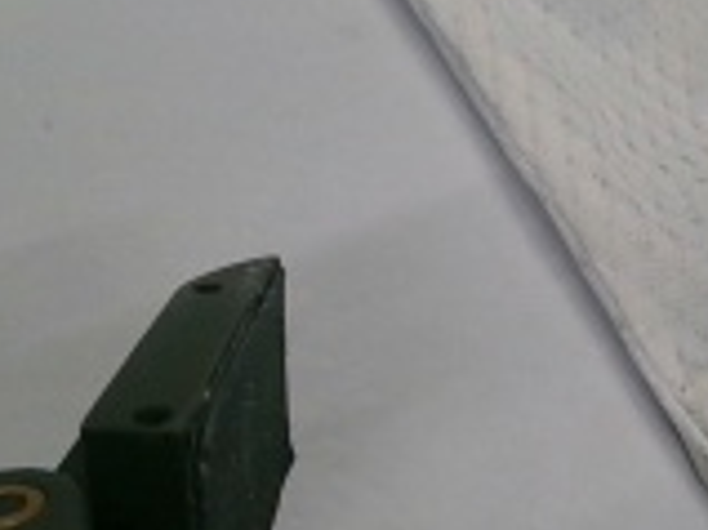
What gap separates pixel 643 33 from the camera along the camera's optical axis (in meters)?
0.197

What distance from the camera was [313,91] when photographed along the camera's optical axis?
0.171 m

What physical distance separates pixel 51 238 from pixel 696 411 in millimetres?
110

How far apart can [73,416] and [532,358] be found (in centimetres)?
7.3

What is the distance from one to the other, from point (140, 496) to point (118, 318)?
0.075 metres

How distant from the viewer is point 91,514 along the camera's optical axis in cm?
7.2

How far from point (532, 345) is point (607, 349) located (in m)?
0.014

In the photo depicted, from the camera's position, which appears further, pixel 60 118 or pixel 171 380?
pixel 60 118

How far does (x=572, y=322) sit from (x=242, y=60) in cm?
7.3

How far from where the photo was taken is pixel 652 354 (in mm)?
167

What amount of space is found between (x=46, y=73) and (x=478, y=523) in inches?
3.85

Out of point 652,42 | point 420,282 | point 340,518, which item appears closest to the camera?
point 340,518

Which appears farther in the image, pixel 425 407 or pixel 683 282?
pixel 683 282

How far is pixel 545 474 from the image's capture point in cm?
15.3

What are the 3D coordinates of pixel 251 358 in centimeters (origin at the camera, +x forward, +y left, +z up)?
(9.0, 0.9, -0.9)

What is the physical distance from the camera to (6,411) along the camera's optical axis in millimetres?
135

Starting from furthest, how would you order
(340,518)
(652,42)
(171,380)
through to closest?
(652,42) → (340,518) → (171,380)

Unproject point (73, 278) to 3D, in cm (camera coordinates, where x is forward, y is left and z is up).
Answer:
(14.6, 4.1, -0.2)

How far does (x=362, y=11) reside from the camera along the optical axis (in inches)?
7.14

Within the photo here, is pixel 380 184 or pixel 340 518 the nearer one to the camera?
pixel 340 518

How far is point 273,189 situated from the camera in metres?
0.161

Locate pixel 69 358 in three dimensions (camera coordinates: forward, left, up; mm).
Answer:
(141, 40, -14)

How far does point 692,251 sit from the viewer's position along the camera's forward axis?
17.7 cm
